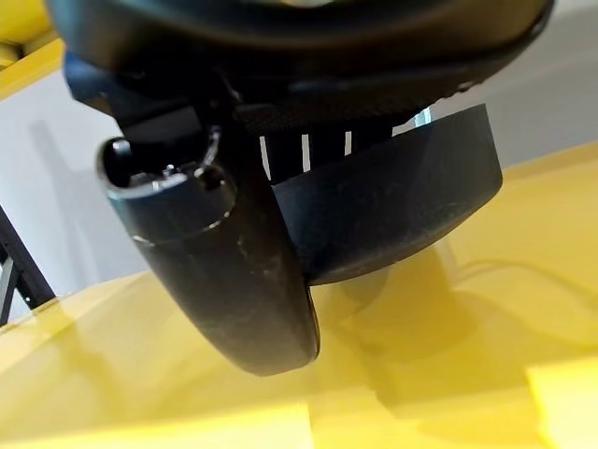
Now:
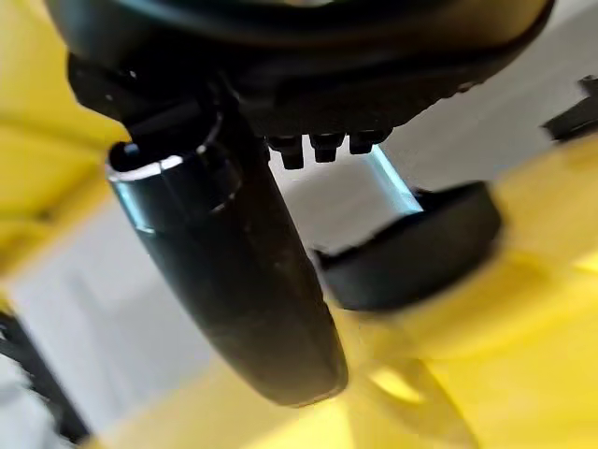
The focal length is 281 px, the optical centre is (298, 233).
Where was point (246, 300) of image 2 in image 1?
on the gripper
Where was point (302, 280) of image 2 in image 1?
on the gripper
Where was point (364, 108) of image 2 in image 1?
on the gripper
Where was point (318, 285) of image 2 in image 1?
on the gripper
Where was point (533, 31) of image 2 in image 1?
on the gripper
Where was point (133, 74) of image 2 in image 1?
on the gripper
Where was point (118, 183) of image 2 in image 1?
on the gripper
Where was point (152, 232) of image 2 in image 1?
on the gripper
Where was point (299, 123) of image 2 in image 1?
on the gripper
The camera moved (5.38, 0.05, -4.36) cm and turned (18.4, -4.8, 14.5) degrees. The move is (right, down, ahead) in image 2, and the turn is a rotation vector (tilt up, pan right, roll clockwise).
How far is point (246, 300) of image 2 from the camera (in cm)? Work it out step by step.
Same point in image 1: it moves with the camera, so can't triangulate
Depth by eye ≈ 6.4 cm
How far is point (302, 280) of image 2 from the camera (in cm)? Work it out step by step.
Same point in image 1: it moves with the camera, so can't triangulate
Depth by eye ≈ 7.0 cm
